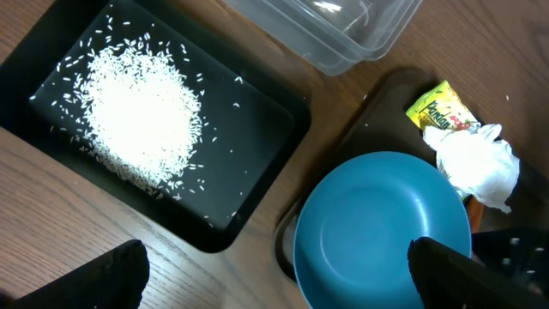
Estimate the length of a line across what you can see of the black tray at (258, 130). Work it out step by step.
Actual span ≈ 28.5 cm
Opposite edges: (32, 29), (269, 187)
Apparent span = sqrt((269 - 32)^2 + (187 - 29)^2) = 285 px
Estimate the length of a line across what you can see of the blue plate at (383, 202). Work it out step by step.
Actual span ≈ 19.2 cm
Opposite edges: (297, 230), (469, 230)
Apparent span = 469 - 297 = 172 px
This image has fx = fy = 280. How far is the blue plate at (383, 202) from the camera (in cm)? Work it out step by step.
Distance = focal length * actual span / apparent span = 280 * 19.2 / 172 = 31.3 cm
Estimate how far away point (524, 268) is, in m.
0.249
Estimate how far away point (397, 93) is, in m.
0.350
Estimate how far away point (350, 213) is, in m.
0.334
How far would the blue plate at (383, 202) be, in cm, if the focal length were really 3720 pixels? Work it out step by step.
Distance = focal length * actual span / apparent span = 3720 * 19.2 / 172 = 415.3 cm
